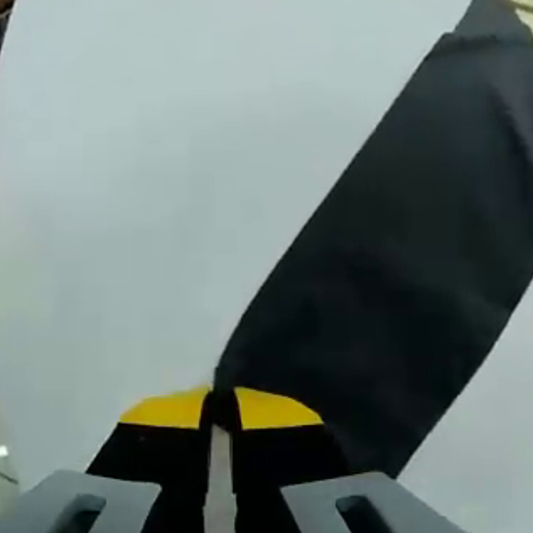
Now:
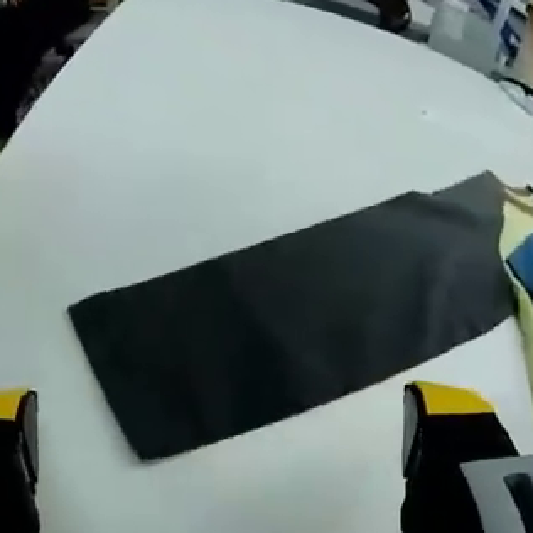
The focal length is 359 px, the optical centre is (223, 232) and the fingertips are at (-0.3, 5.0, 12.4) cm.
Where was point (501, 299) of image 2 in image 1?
out of view
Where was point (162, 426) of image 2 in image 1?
[372, 456]
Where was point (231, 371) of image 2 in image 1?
[400, 350]
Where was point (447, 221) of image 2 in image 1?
[488, 54]
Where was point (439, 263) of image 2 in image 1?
[510, 105]
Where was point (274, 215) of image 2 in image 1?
[331, 128]
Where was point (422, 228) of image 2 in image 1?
[473, 72]
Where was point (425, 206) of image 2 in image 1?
[462, 46]
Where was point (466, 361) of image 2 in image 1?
out of view
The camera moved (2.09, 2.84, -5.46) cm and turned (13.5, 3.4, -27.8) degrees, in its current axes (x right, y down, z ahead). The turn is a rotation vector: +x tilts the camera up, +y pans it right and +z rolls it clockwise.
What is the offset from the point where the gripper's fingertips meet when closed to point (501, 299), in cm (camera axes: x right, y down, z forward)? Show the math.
Match in image 1: out of view, so can't triangulate
Depth: about 22.3 cm
Right of the camera: about 22.7 cm
Down from the camera: about 5.4 cm
From the fingertips = (right, down, depth) - fingertips = (22.7, 5.4, 22.3) - (-0.3, 5.0, 12.4) = (23.0, 0.4, 9.9) cm
Between the fingers? no
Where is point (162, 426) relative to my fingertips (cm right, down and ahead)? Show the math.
Match in image 1: (372, 456)
Lens distortion: too large to triangulate
Depth: about 14.3 cm
Right of the camera: about -2.7 cm
Down from the camera: about 8.7 cm
From the fingertips = (right, down, depth) - fingertips = (-2.7, 8.7, 14.3) - (-0.3, 5.0, 12.4) = (-2.4, 3.7, 1.9) cm
Between the fingers? no
